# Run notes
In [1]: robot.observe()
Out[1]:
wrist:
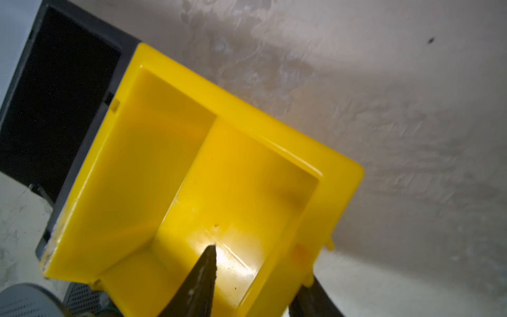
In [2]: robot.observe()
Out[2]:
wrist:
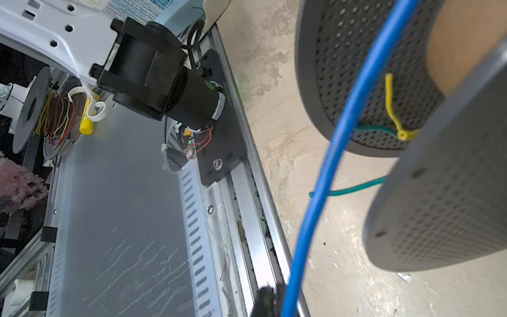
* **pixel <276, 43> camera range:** 15.0 inches
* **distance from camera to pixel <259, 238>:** 12.5 inches
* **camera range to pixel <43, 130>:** 30.0 inches
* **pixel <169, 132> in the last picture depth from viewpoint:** 19.3 inches
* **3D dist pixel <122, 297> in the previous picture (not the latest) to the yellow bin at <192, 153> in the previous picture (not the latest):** 4.2 inches
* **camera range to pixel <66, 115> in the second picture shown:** 29.3 inches
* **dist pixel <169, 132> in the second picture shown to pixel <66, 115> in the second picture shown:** 15.7 inches
